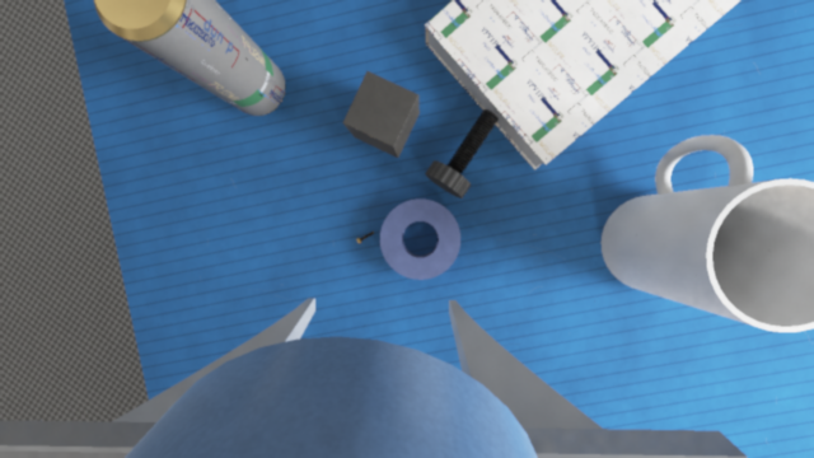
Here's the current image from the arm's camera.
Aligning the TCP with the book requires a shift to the right.
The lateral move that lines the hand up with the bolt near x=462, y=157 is 2.2 in right.
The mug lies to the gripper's right.
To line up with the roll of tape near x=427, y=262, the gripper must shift right.
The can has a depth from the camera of 7.9 in.
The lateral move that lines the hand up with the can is 4.6 in left.
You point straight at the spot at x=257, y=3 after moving 5.2 in left and 7.5 in up.
